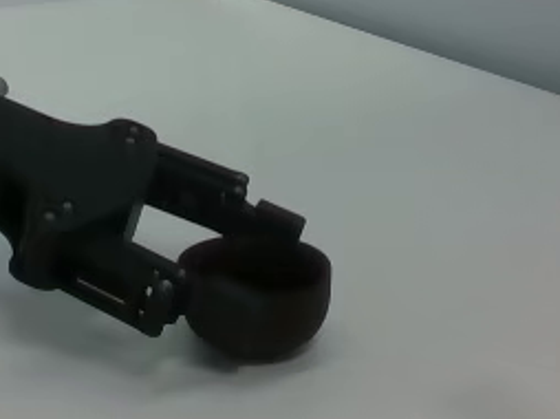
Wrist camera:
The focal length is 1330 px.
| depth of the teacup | 42.4 cm. |
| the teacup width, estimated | 4.8 cm. |
